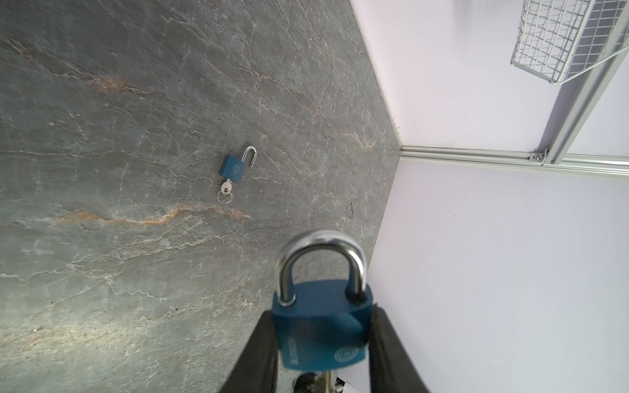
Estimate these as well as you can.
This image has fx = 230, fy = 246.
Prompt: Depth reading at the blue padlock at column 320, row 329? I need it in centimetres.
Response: 8.1cm

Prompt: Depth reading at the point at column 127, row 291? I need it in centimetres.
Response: 21.7cm

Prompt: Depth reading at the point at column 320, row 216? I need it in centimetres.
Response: 45.7cm

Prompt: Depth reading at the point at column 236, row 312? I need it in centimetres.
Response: 32.5cm

